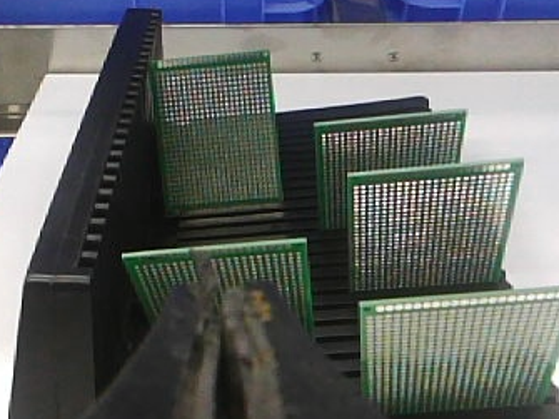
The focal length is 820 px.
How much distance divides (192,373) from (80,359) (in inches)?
6.85

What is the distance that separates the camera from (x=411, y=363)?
0.866ft

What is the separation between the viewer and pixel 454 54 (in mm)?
613

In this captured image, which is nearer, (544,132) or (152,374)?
(152,374)

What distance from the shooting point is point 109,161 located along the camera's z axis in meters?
0.31

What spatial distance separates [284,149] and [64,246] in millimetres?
210

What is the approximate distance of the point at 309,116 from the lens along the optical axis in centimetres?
48.5

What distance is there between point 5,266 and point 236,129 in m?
0.13

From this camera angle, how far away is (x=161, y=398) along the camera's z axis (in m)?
0.09

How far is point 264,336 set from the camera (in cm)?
10.7

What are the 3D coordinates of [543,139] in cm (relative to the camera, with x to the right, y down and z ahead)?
(16.5, -4.5, 53.0)

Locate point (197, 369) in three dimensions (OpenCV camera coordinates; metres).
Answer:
(-0.010, 0.019, 0.100)

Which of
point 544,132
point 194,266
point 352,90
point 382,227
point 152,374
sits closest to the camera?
point 152,374

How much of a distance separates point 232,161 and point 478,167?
148 millimetres

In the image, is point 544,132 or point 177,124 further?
point 544,132

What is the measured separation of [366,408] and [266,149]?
0.32m

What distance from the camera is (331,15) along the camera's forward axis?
2.005 feet

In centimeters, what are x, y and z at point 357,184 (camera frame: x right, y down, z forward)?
(2.8, -0.9, 29.5)

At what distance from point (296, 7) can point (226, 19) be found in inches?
2.05

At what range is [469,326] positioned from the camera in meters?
0.25

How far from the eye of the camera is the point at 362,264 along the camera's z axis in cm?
33.3

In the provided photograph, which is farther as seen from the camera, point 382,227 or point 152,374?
point 382,227

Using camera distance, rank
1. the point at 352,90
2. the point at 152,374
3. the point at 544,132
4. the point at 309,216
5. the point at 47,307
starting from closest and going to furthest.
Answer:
the point at 152,374 < the point at 47,307 < the point at 309,216 < the point at 544,132 < the point at 352,90
